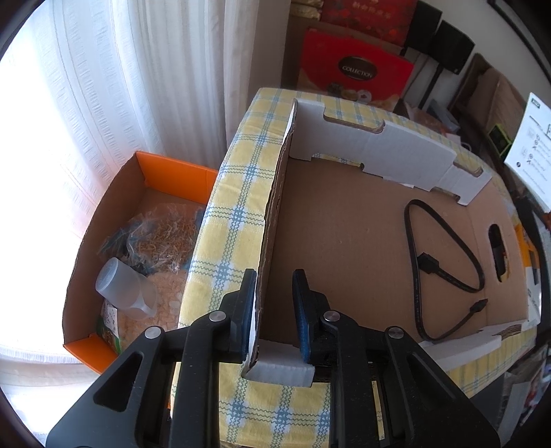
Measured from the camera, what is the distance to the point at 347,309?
0.14 m

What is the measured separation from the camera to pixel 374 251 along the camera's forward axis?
158 mm

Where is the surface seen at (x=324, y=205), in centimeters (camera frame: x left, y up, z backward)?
(-4.2, 1.6, -17.3)

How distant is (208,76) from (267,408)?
15.24 inches

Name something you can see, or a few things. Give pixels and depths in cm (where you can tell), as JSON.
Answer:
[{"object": "box", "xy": [344, 241], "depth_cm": 16.0}, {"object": "cable", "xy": [444, 262]}]

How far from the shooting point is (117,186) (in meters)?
0.24

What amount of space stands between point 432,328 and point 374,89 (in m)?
0.63

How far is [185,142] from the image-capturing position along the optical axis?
0.35 meters

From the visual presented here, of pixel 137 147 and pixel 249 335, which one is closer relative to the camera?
pixel 249 335

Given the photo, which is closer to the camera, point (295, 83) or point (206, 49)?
point (206, 49)

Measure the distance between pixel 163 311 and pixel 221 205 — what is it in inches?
7.10

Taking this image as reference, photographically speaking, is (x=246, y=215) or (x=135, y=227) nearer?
(x=246, y=215)

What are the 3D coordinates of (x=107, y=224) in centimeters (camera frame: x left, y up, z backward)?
(23.6, 0.0, -23.7)

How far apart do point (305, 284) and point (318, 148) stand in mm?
127

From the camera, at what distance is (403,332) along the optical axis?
0.06 meters

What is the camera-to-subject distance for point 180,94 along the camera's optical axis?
0.26m

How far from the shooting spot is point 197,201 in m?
0.32

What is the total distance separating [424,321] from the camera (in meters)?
0.13
